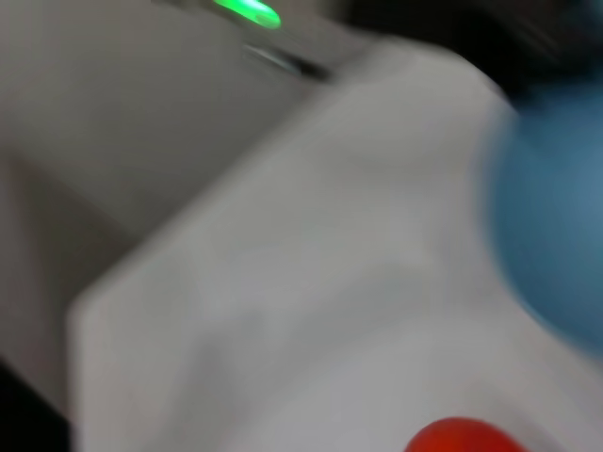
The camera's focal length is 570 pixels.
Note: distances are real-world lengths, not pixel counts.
(1) For the log: distance between pixel <443, 329> and pixel <370, 305>? Don't use digits.
Solution: Three inches.
(2) what is distance of pixel <443, 329> to the camera
Don't use digits.
Solution: Seventeen inches.
(3) Check whether the distance from the camera to pixel <439, 300> is below 30 inches. Reply YES or NO.
Solution: YES.
(4) I need the actual distance from pixel <391, 287> to pixel <439, 300>, not the on-screen one. Don't use digits.
Solution: Two inches.
(5) How far from the camera would you say pixel <370, 305> is? Don't use digits.
Solution: Nineteen inches.
